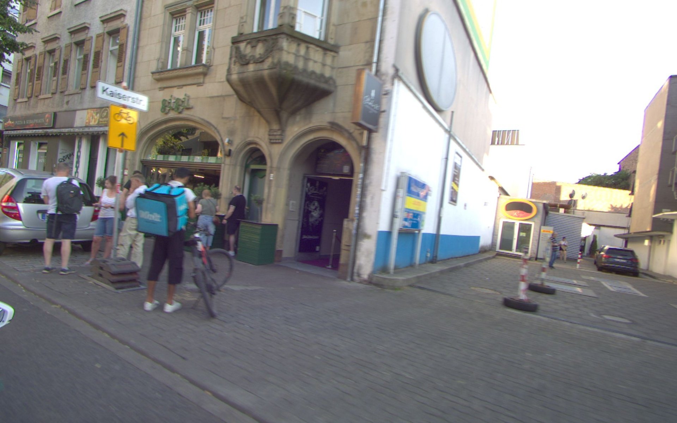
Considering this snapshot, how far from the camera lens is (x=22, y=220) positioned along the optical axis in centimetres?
595

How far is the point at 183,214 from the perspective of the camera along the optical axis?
4304 millimetres

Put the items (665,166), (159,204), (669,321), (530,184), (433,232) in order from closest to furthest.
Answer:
(159,204) → (669,321) → (433,232) → (665,166) → (530,184)

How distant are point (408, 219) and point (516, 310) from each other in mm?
2874

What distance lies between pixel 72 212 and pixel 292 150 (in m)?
4.82

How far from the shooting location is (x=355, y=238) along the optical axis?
7.63m

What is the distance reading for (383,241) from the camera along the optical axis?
7.67 metres

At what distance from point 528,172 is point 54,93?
50.6m

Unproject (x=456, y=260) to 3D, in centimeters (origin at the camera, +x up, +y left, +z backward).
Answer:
(-147, -451, -1348)

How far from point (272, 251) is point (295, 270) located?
83cm

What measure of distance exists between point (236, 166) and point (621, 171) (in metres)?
94.8

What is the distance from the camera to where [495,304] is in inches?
269

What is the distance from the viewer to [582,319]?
251 inches

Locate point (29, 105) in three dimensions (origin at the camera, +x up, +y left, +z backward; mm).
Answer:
(5521, 15360, -17235)

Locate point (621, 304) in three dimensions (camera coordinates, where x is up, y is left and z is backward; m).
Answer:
(-2.01, -7.05, -8.72)

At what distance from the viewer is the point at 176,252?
14.6ft

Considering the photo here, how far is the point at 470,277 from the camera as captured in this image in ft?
33.4

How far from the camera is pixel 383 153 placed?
7447 mm

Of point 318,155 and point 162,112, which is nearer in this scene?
point 318,155

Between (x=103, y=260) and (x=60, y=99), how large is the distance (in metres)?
13.4

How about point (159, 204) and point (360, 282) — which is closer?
point (159, 204)

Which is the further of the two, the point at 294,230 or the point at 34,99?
the point at 34,99

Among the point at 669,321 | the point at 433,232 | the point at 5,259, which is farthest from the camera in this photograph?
the point at 433,232
